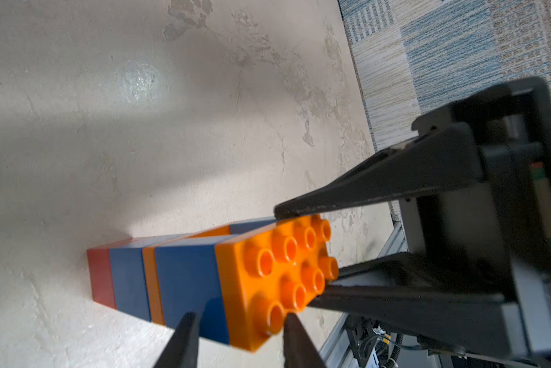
| gripper line to the blue lego brick at 187,267, vertical (wrist cam) | 0.015 meters up. |
| TCP approach distance the blue lego brick at 187,267 | 0.013 meters. |
| L/R offset from the fingertips to the blue lego brick at 187,267 | 0.021 meters left. |
